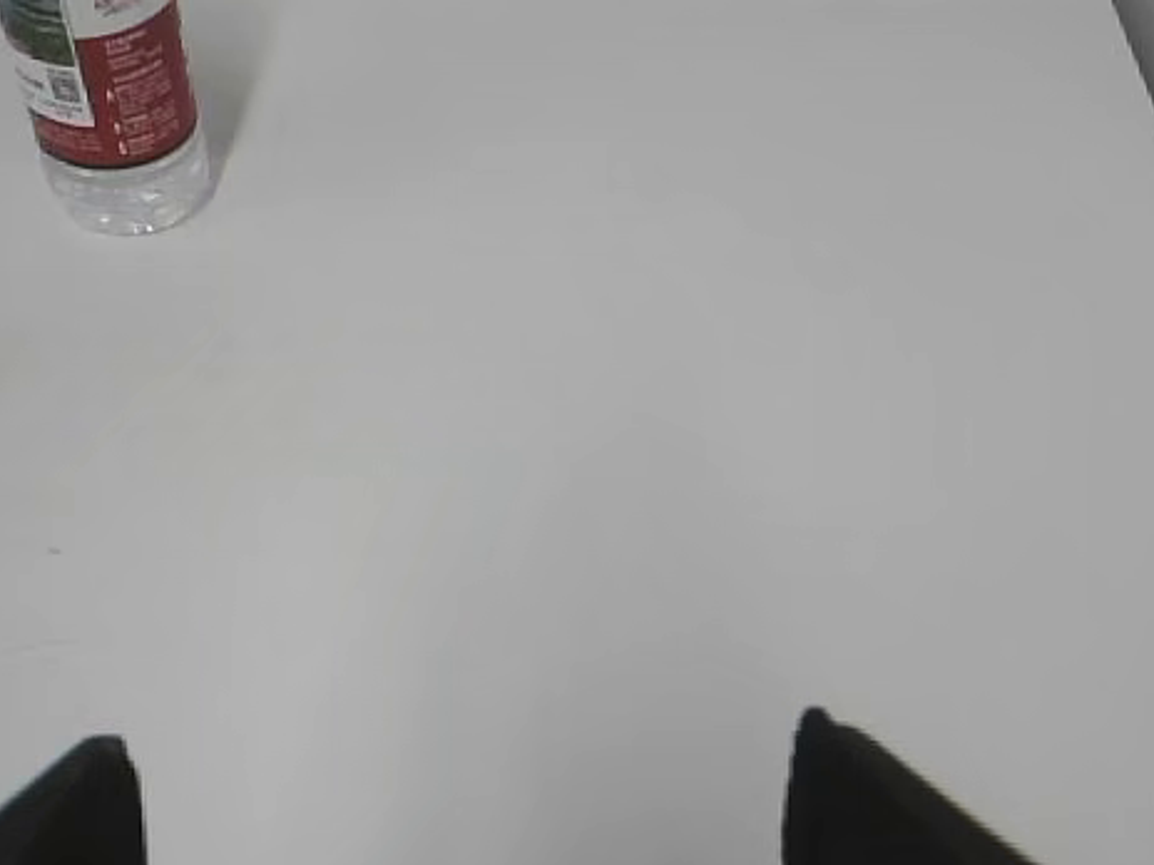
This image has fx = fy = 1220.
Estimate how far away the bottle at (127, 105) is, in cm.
46.7
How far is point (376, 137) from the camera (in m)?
0.553
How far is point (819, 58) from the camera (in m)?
0.603
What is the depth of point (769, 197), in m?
0.533
